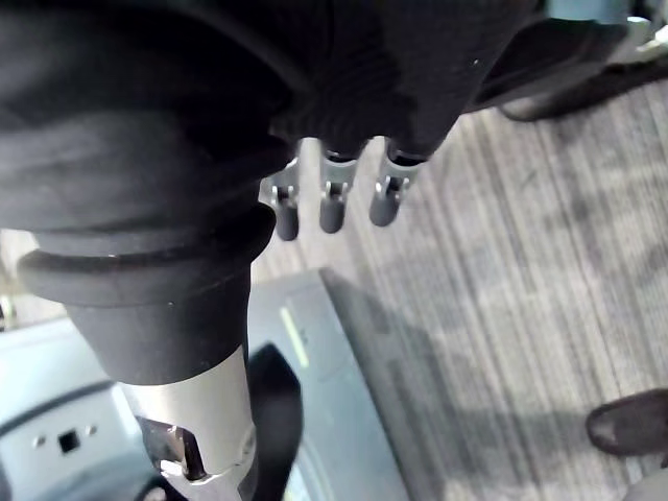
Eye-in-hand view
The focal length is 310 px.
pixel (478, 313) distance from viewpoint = 0.57m
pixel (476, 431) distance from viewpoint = 0.61m
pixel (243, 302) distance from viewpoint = 0.07m
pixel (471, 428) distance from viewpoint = 0.61m
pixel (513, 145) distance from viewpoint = 0.49m
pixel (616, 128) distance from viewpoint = 0.45m
